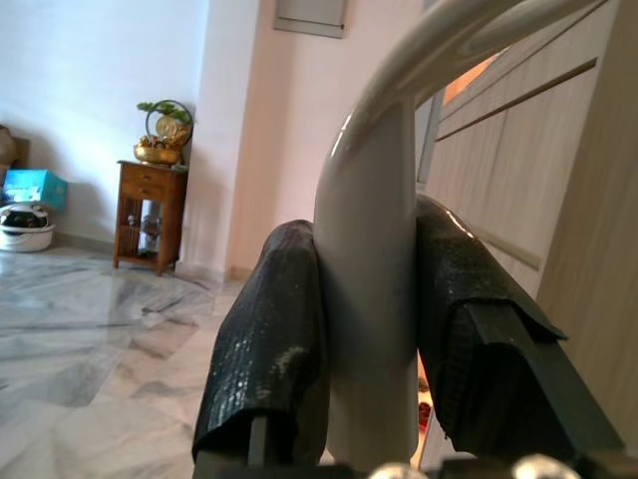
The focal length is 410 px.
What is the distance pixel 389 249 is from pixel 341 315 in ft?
0.05

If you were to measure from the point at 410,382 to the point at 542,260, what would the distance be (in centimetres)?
65.3

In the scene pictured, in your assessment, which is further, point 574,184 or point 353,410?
point 574,184

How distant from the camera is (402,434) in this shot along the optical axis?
8.5 cm

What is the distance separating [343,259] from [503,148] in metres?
0.96

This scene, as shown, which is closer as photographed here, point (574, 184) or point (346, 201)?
point (346, 201)

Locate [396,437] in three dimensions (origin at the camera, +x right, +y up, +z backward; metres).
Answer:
(0.016, -0.042, -0.084)

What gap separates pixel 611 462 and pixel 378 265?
0.05 meters

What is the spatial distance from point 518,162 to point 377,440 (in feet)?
2.78

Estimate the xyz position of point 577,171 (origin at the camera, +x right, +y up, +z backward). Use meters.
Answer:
(0.368, 0.092, -0.573)

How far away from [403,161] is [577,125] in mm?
651

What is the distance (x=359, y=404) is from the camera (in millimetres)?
82

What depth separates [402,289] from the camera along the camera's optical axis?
0.07 meters

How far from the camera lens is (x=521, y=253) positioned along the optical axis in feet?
2.40

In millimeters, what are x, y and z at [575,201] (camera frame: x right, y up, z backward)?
(366, 50, -575)

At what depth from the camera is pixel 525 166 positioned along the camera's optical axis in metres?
0.78

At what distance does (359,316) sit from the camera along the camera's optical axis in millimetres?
76

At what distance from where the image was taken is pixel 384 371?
79 millimetres

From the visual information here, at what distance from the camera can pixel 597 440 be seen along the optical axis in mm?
65

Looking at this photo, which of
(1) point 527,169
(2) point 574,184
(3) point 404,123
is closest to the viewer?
(3) point 404,123

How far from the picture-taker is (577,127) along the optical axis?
1.929ft

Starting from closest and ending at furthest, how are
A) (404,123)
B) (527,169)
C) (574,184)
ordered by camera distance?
(404,123) → (574,184) → (527,169)
